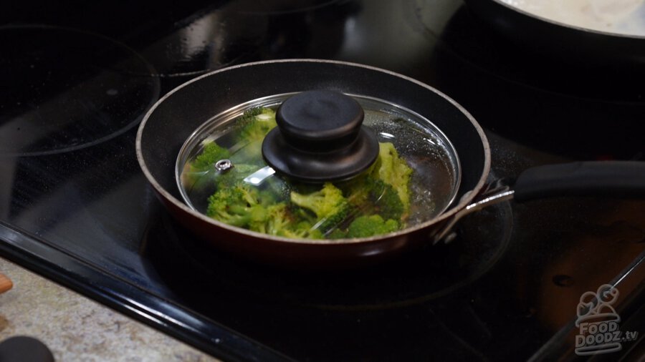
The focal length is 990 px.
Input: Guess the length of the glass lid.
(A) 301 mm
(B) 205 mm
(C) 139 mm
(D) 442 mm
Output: (B)
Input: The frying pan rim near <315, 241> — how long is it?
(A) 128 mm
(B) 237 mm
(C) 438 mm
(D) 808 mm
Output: (B)
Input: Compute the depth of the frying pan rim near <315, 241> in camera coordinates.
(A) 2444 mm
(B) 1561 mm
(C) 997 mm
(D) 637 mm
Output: (D)
